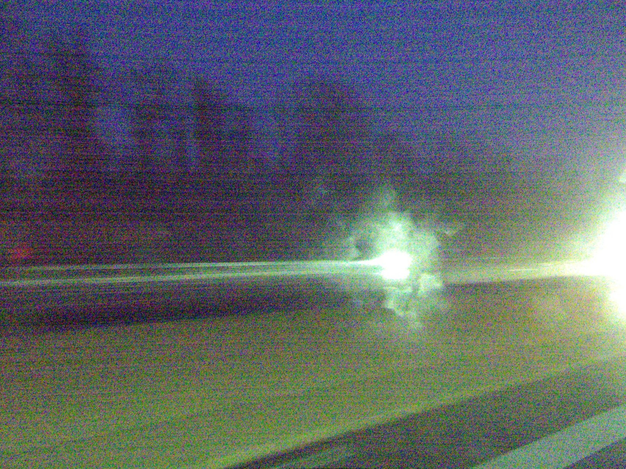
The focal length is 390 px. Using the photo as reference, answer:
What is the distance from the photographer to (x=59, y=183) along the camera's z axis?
144ft

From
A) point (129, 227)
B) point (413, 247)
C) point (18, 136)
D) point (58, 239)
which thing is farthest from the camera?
point (413, 247)

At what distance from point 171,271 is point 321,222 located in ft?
65.7

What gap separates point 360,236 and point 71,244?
31.0 metres

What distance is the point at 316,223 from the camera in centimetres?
4690

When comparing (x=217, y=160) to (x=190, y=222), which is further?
(x=217, y=160)

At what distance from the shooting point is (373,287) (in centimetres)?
565

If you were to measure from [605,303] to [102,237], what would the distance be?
3718cm

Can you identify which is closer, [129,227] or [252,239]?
[129,227]

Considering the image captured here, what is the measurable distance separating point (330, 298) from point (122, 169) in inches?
1728

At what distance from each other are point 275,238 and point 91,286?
27.8 meters

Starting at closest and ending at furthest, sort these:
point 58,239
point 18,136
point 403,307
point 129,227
point 403,307 < point 58,239 < point 129,227 < point 18,136

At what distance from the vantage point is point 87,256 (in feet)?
106

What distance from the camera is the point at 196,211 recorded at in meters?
38.3

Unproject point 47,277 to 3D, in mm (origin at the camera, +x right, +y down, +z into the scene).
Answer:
(-18026, 2794, 27313)

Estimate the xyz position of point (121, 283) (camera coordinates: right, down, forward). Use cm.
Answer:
(-916, 224, 1906)

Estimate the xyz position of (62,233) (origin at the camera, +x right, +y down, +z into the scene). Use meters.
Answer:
(-21.10, -0.04, 33.82)

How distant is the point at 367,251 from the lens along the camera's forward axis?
4839cm

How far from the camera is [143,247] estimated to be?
35649 mm

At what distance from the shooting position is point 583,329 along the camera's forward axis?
16.0 feet

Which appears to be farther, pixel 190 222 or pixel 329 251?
pixel 329 251

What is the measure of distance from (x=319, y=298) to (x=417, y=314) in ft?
3.67

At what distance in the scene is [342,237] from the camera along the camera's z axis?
157 feet
